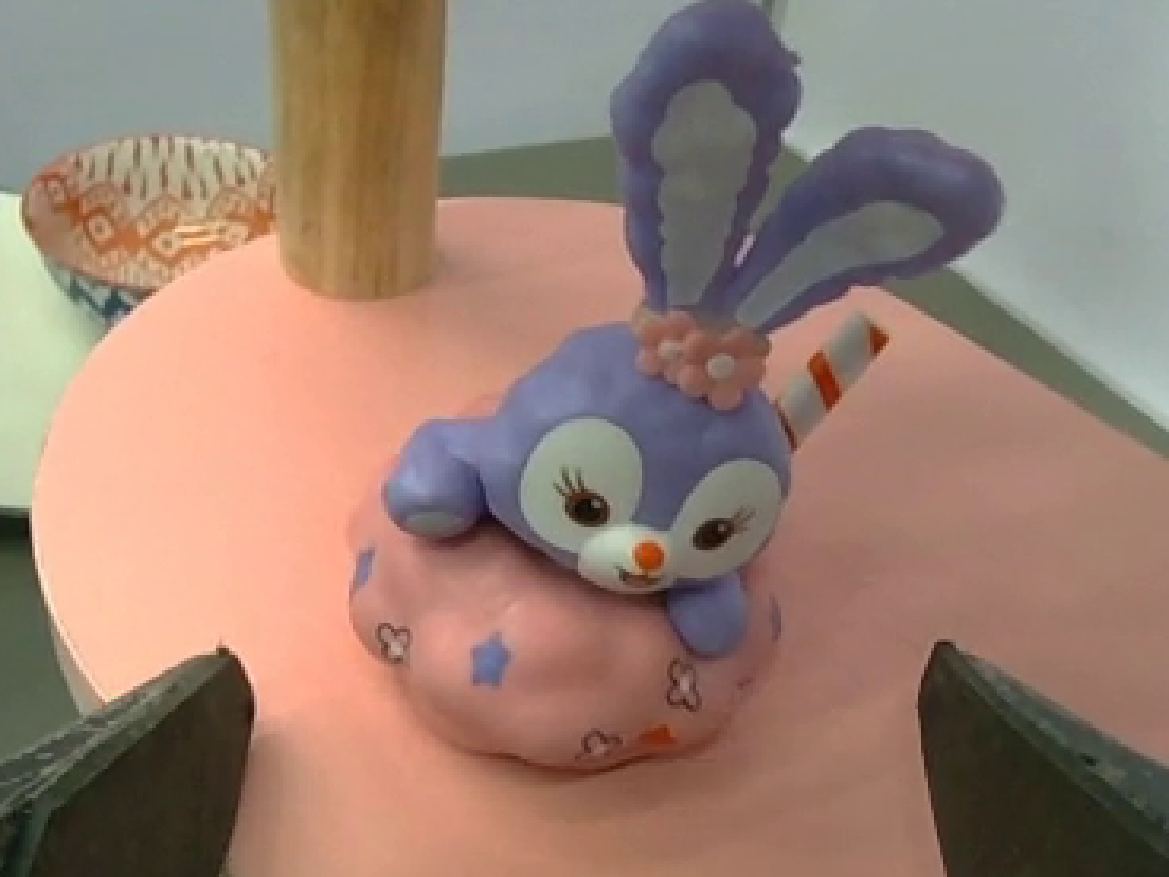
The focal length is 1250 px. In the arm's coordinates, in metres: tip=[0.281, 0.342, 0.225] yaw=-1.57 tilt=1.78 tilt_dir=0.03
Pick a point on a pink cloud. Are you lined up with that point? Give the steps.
Pink cloud: pixel (554, 668)
Where the gripper would land, going straight down: (584, 684)
Error right in the picture ≈ -0.004 m
Error up in the picture ≈ -0.006 m
Picture right, in the arm's axes = (cos(yaw), sin(yaw)) = (cos(-1.57), sin(-1.57)) = (0.001, -1.000)
Picture up, in the arm's axes = (-sin(yaw), cos(yaw)) = (1.000, 0.001)
Move = error right × picture right + error up × picture up = -0.004 × (0.001, -1.000) + (-0.006) × (1.000, 0.001) = (-0.006, 0.004) m
Target = tip + move = (0.281, 0.342) + (-0.006, 0.004) = (0.275, 0.346) m
Distance to move = √((-0.006)² + 0.004²) = 0.007 m
Lined up (within 0.02 m)? 0.007 < 0.02, so yes
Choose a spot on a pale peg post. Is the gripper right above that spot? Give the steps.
Pale peg post: pixel (357, 1)
Where the gripper would land, going straight down: (584, 684)
Error right in the picture ≈ -0.044 m
Error up in the picture ≈ 0.101 m
Picture right, in the arm's axes = (cos(yaw), sin(yaw)) = (cos(-1.57), sin(-1.57)) = (0.001, -1.000)
Picture up, in the arm's axes = (-sin(yaw), cos(yaw)) = (1.000, 0.001)
Move = error right × picture right + error up × picture up = -0.044 × (0.001, -1.000) + 0.101 × (1.000, 0.001) = (0.101, 0.044) m
Target = tip + move = (0.281, 0.342) + (0.101, 0.044) = (0.382, 0.386) m
Distance to move = √(0.101² + 0.044²) = 0.110 m
Lined up (within 0.02 m)? 0.110 ≥ 0.02, so no
